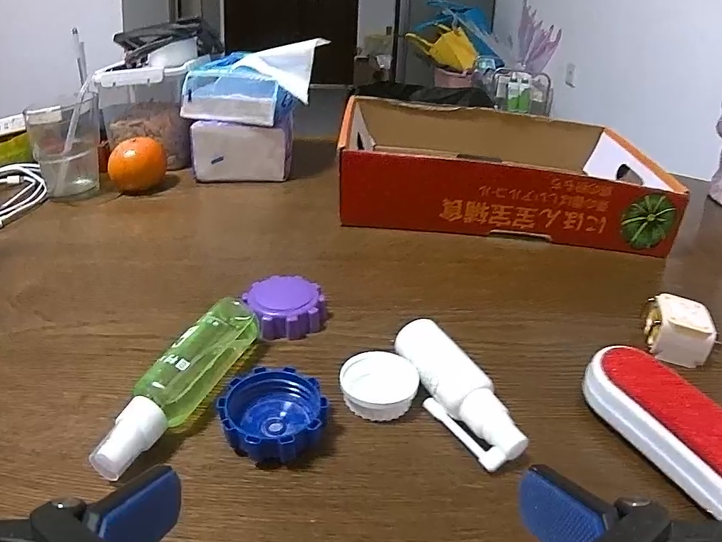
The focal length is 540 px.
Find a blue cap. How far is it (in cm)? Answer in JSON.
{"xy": [274, 416], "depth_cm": 27.1}
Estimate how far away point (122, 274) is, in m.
0.393
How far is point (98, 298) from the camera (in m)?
0.366
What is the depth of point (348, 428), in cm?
27.8
